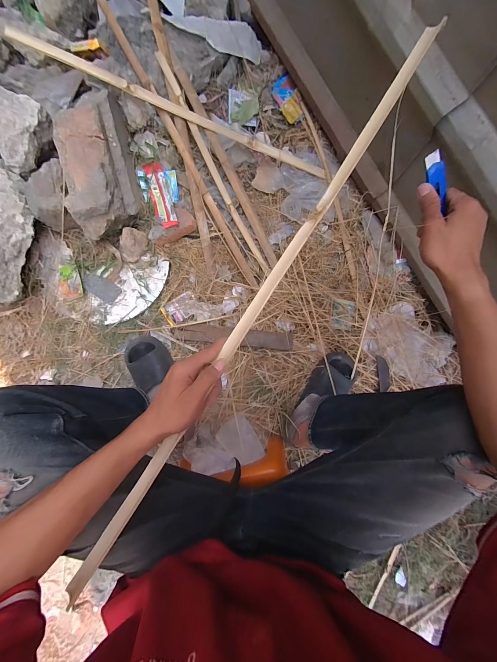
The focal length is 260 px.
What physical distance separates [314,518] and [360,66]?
37.96 inches

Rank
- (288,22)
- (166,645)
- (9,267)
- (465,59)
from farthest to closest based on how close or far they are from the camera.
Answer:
(288,22) → (9,267) → (465,59) → (166,645)

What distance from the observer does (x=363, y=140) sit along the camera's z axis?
352mm

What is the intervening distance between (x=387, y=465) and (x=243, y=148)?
0.92 m

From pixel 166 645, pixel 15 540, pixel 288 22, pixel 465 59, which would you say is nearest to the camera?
pixel 166 645

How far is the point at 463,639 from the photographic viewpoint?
205 millimetres

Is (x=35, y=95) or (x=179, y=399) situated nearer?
(x=179, y=399)

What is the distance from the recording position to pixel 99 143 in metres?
0.65

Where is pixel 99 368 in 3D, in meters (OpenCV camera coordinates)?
(-0.447, 0.116, 0.778)

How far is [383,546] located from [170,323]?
707mm

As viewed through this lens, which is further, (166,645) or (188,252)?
(188,252)

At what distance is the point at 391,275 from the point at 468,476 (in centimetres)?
63.0

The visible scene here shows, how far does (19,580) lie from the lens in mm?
269

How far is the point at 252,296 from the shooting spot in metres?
0.78

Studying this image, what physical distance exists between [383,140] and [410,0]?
226 mm

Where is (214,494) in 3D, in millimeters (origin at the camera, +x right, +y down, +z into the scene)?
(-60, 296, 454)

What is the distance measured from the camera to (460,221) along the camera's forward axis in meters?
0.33

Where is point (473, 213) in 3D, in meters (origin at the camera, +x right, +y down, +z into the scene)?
(0.295, -0.153, 0.332)

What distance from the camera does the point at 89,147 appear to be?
64.4 centimetres

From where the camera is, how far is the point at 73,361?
775mm

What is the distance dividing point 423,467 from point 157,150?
973 mm

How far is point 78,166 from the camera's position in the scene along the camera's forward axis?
651 mm

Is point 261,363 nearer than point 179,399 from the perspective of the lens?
No
